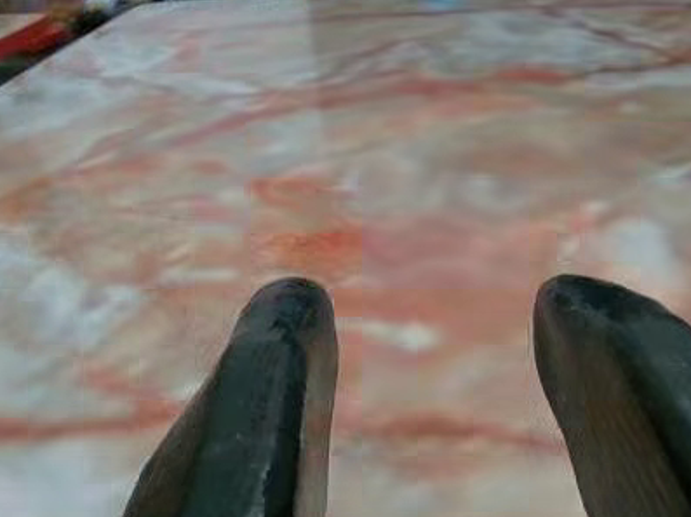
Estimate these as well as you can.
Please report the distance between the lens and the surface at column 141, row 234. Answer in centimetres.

Close to 35.6 centimetres.

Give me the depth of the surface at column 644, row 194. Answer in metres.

Approximately 0.350 metres.

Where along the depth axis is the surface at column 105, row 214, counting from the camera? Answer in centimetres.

It's roughly 37.8 centimetres from the lens.

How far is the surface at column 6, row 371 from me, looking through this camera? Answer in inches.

I'd estimate 10.6 inches.

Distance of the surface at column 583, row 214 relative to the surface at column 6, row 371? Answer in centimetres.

About 26.0 centimetres apart.

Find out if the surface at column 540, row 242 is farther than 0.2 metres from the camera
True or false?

true

